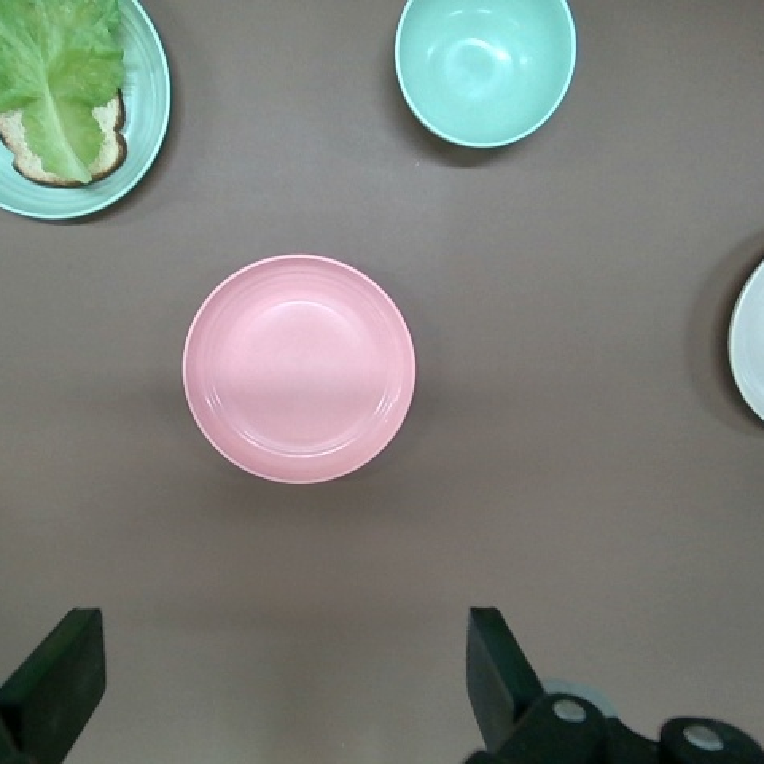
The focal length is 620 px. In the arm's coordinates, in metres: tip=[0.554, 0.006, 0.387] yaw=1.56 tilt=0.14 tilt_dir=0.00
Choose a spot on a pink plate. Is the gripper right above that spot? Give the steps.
Pink plate: at (301, 366)
Spot straight below the gripper: (313, 360)
Offset right in the picture ≈ -0.011 m
Offset up in the picture ≈ -0.005 m
Picture right, in the arm's axes = (cos(yaw), sin(yaw)) = (cos(1.56), sin(1.56)) = (0.011, 1.000)
Picture up, in the arm's axes = (-sin(yaw), cos(yaw)) = (-1.000, 0.011)
Move = offset right · picture right + offset up · picture up = -0.011 · (0.011, 1.000) + (-0.005) · (-1.000, 0.011) = (0.005, -0.011) m
Target = tip + move = (0.554, 0.006) + (0.005, -0.011) = (0.559, -0.005) m
Distance to move = √(0.005² + (-0.011)²) = 0.012 m
Lined up (within 0.02 m)? 0.012 < 0.02, so yes
